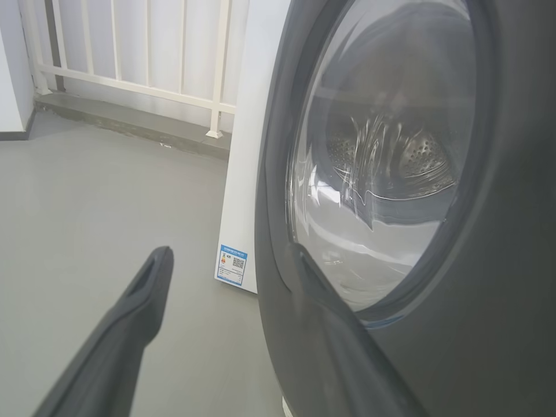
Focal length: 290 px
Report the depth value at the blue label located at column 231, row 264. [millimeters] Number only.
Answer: 656
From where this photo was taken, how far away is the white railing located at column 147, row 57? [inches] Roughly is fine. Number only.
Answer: 51
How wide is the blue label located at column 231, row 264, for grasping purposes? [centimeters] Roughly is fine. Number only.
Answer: 7
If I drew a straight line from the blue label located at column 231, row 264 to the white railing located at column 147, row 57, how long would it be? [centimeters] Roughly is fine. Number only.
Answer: 110
